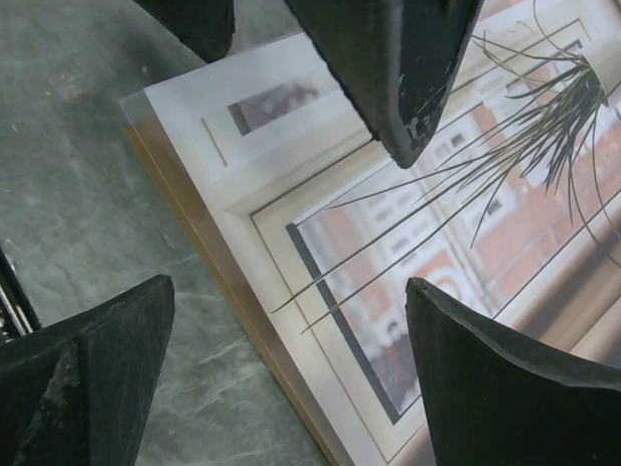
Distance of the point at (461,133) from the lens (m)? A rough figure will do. 0.25
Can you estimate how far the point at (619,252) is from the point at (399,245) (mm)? 164
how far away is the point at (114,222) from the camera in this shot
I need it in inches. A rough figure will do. 7
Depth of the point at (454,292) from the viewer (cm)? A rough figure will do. 23
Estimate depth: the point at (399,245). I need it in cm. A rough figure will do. 22
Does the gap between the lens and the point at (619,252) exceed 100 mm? Yes
